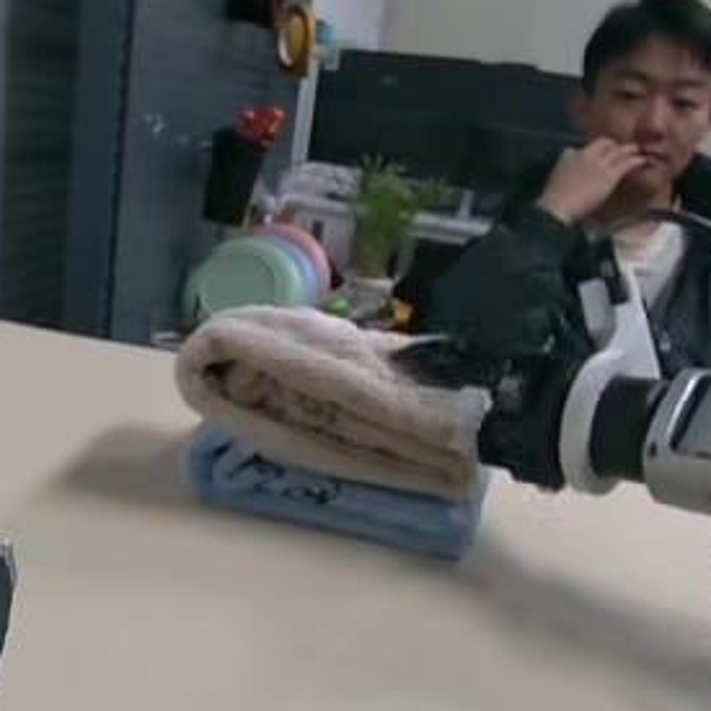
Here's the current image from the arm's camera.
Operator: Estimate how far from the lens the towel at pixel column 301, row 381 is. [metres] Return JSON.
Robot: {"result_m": 0.479}
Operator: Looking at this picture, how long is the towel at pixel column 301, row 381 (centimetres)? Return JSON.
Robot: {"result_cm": 14.2}
